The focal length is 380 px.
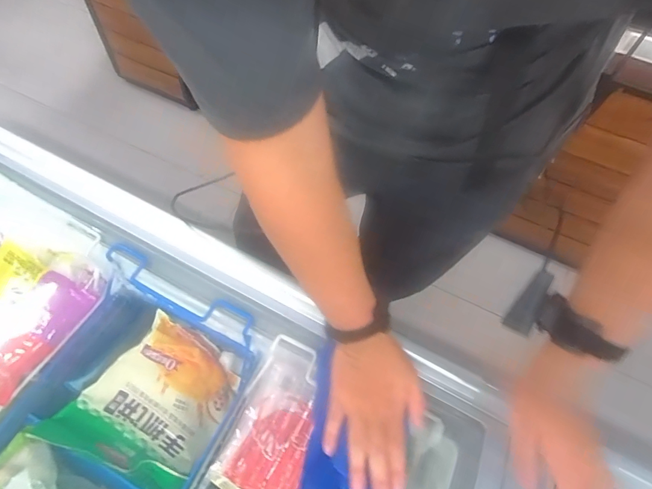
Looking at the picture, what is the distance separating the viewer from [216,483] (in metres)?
0.471

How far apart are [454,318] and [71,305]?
2.259 ft

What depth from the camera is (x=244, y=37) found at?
0.761 ft

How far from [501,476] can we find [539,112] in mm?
400

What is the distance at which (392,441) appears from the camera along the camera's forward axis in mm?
413

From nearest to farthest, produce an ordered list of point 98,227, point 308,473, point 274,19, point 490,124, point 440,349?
1. point 274,19
2. point 490,124
3. point 308,473
4. point 98,227
5. point 440,349

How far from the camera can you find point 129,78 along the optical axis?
5.648 feet

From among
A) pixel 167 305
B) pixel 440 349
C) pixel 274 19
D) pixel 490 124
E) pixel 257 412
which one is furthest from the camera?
pixel 440 349

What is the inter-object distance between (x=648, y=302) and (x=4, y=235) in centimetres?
85.7

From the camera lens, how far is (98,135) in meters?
1.919

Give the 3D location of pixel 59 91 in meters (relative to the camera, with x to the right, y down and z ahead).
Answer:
(-1.337, -0.769, 1.850)

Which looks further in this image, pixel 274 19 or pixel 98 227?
pixel 98 227

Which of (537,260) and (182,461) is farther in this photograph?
(537,260)

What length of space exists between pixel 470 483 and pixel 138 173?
210.0 centimetres

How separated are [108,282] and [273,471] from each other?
0.396 meters

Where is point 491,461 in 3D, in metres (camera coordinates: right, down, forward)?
(0.186, 0.246, 0.441)

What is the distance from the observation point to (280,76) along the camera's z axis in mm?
251

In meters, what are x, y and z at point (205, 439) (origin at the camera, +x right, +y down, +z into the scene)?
(-0.197, 0.319, 0.609)

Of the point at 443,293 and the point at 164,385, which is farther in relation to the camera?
the point at 443,293

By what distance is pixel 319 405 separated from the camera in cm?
44.1

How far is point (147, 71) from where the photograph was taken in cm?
174.7

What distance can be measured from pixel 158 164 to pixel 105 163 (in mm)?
263

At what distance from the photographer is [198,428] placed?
2.019 ft
